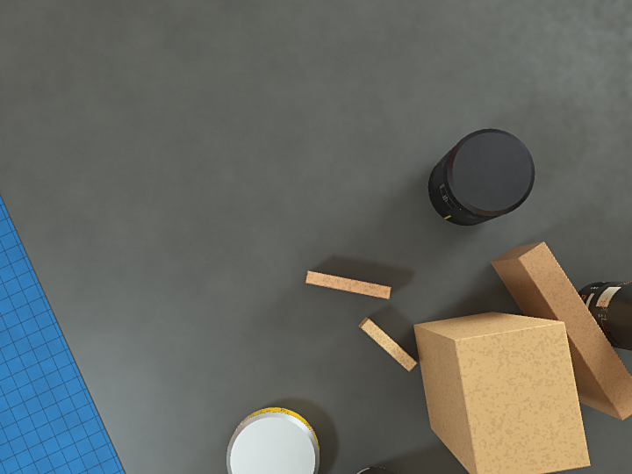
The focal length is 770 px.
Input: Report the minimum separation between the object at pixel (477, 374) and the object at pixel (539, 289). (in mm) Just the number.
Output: 24
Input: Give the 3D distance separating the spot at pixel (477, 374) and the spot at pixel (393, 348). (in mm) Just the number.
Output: 177
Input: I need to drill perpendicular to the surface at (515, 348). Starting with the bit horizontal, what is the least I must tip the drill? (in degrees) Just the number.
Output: 90
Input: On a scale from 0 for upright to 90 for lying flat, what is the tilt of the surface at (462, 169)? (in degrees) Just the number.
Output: 90
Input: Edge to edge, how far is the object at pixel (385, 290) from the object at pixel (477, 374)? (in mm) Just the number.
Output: 37
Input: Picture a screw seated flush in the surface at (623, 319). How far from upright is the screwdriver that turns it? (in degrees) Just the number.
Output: 60
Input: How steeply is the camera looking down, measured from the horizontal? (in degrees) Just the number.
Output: 86
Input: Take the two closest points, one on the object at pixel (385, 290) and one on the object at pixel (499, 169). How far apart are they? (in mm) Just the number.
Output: 86
